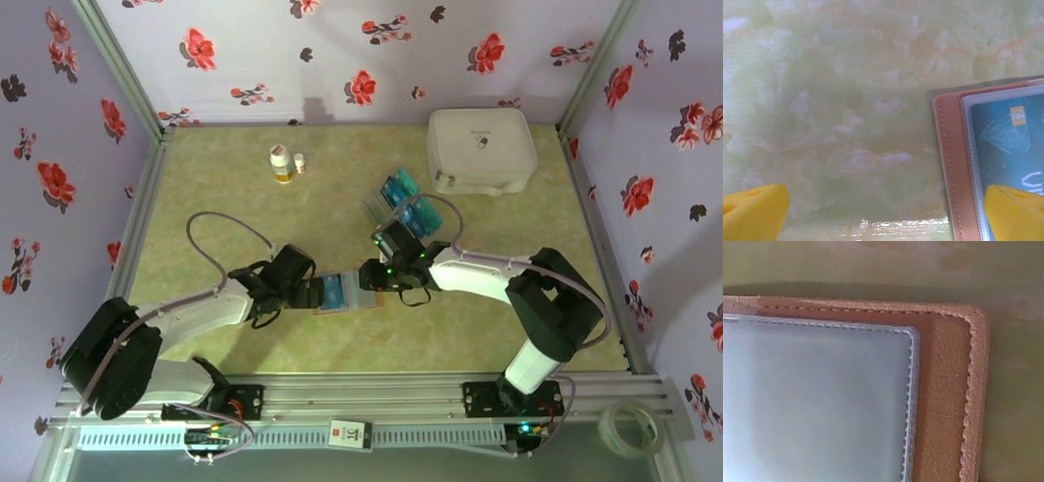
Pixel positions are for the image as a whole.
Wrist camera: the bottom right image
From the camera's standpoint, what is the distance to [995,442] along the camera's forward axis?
11.0cm

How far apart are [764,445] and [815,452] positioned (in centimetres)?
1.6

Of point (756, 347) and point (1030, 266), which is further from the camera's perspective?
point (756, 347)

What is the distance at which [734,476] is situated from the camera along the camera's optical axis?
13.0 centimetres

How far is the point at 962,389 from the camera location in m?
0.111

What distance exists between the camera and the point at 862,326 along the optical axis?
0.114 m

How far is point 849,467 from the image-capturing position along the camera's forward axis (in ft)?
0.393

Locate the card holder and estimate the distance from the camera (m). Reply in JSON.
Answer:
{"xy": [950, 409], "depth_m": 0.112}

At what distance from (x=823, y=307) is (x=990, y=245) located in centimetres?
4.3

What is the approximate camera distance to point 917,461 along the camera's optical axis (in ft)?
0.381

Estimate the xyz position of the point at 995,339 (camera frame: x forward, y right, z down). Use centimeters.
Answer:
(10.7, 2.5, -0.5)

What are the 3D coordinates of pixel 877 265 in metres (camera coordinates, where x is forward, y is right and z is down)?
(0.114, -0.002, -0.024)

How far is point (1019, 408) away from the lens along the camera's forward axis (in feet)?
0.353

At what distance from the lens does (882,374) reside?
114mm

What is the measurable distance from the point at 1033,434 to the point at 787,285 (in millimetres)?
72

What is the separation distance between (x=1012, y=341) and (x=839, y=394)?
0.143 ft
